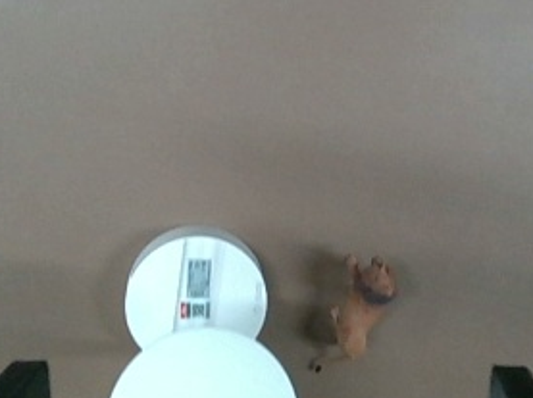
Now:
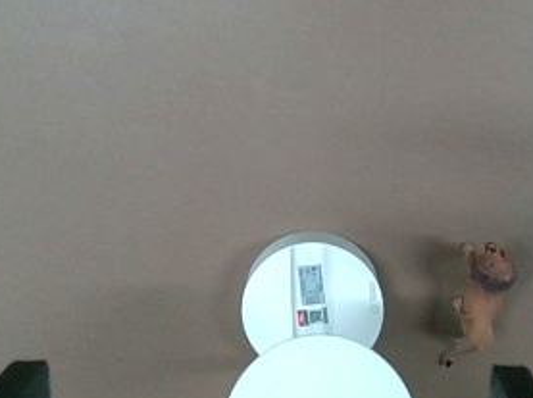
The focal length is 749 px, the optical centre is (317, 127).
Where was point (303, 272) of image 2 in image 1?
[192, 265]
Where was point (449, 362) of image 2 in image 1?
[319, 367]
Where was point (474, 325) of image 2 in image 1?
[349, 335]
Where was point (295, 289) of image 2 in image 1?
[182, 281]
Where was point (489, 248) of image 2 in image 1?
[376, 263]
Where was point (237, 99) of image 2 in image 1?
[152, 85]
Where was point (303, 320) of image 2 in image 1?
[185, 312]
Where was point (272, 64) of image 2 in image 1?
[192, 56]
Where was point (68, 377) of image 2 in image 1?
out of view
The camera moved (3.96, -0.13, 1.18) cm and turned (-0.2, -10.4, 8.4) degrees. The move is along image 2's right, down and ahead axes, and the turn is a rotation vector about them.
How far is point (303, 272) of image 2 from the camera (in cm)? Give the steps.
Match in image 1: (192, 265)
Lens distortion: small
With the camera's turn undone = (192, 265) rotated by (0.2, 10.4, -8.4) degrees = (350, 267)
Shift in x = 350 - 303 = 47 px
Pixels from centre = 350 - 317 = 33 px
Depth = (focal length * move right - pixels from centre * move ahead) / shift = (749 * 3.96 - 33 * 1.18) / 47 = (2966.04 - 38.94) / 47 = 2927.1 / 47 = 62.3 cm
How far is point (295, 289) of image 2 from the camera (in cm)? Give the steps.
Match in image 1: (182, 281)
Lens distortion: small
With the camera's turn undone = (182, 281) rotated by (0.2, 10.4, -8.4) degrees = (342, 284)
Shift in x = 342 - 295 = 47 px
Pixels from centre = 342 - 317 = 25 px
Depth = (focal length * move right - pixels from centre * move ahead) / shift = (749 * 3.96 - 25 * 1.18) / 47 = (2966.04 - 29.5) / 47 = 2936.54 / 47 = 62.5 cm
